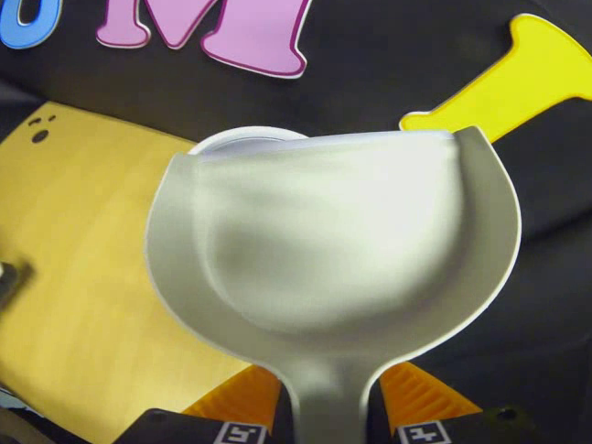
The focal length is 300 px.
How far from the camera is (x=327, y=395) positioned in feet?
0.318

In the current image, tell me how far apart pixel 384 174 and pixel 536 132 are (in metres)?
0.308

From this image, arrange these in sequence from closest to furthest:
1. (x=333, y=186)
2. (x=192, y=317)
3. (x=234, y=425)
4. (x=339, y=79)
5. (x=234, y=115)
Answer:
(x=234, y=425) < (x=192, y=317) < (x=333, y=186) < (x=339, y=79) < (x=234, y=115)

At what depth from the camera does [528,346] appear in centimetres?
47.2

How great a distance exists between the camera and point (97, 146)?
564mm

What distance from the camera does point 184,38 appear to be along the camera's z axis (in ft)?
1.018

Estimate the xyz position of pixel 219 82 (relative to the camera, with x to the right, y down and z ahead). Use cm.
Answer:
(-12.4, -24.0, 39.3)

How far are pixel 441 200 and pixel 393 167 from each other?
0.128 feet

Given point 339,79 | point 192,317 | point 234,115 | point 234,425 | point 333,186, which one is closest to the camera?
point 234,425

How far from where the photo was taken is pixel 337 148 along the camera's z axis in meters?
0.182

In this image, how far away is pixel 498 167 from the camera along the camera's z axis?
0.138 metres

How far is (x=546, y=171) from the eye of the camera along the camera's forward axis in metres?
0.336

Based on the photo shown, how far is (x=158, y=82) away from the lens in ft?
1.366

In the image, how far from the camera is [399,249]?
16.2cm

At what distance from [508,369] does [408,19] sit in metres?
0.836

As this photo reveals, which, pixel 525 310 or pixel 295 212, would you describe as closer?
pixel 295 212

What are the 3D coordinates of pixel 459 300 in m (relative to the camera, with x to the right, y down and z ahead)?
(0.081, 0.045, 0.125)

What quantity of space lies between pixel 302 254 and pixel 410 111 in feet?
0.983

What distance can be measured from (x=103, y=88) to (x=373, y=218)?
0.615m

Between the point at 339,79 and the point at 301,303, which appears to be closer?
the point at 301,303

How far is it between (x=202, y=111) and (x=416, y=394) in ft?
1.761

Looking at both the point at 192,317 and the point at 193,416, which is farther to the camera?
the point at 192,317

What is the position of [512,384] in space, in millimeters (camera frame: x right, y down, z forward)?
(532, 474, 477)
